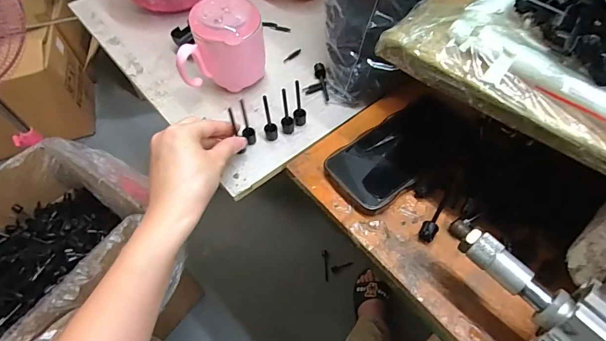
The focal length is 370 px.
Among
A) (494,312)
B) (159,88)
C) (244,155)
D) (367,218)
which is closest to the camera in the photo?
(494,312)

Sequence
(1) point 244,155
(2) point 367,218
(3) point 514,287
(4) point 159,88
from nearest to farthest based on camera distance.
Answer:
(3) point 514,287 < (2) point 367,218 < (1) point 244,155 < (4) point 159,88

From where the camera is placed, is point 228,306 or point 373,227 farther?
point 228,306

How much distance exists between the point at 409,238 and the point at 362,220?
0.05 m

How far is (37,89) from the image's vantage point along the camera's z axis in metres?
1.22

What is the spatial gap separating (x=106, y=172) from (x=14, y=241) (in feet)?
0.70

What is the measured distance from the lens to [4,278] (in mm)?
750

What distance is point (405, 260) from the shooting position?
34.2 centimetres

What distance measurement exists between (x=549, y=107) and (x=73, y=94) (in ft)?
4.81

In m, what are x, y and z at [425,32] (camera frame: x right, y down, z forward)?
(0.102, -0.114, 0.306)

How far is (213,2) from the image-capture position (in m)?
0.42

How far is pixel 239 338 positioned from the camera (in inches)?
40.03

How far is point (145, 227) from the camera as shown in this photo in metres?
0.31

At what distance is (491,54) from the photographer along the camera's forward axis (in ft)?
0.90

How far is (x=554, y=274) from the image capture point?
319 mm

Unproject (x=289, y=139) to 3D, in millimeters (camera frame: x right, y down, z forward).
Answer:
(-16, -36, 434)

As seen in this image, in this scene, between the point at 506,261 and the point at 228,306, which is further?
the point at 228,306

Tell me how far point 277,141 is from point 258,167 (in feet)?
0.13

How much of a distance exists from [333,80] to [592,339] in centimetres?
34.8

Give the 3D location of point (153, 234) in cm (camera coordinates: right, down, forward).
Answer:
(-12.0, 5.1, 30.6)

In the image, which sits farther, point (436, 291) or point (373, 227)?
point (373, 227)

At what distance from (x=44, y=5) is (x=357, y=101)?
4.498 ft

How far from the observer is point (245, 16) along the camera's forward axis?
0.42 meters
